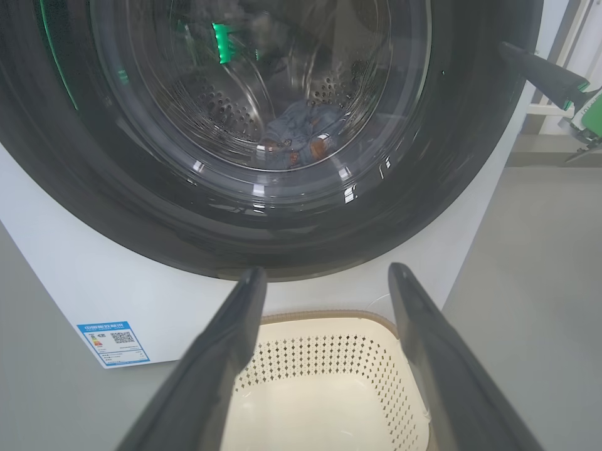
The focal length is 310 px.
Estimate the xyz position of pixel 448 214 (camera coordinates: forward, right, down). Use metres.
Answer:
(0.392, 0.201, -0.014)

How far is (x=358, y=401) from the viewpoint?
1.512 feet

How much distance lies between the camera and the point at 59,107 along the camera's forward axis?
260 mm

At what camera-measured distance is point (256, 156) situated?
356mm

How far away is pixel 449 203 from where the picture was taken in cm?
32.1

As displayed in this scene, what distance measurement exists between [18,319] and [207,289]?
43.8cm

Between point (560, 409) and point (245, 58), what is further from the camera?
point (560, 409)

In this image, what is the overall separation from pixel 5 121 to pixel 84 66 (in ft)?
0.238

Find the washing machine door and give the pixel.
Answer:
(261, 113)

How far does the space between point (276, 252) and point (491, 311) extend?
50.8cm

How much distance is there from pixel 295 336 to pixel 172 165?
0.932 ft

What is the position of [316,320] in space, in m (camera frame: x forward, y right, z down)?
(0.438, 0.023, 0.137)

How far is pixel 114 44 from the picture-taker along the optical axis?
26.3cm

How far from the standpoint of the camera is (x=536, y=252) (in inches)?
29.07

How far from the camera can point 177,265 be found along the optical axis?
35.2 centimetres

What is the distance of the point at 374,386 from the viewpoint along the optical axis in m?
0.464

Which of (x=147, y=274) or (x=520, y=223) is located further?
(x=520, y=223)

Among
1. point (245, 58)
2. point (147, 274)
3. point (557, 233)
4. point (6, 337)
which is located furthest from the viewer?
point (557, 233)
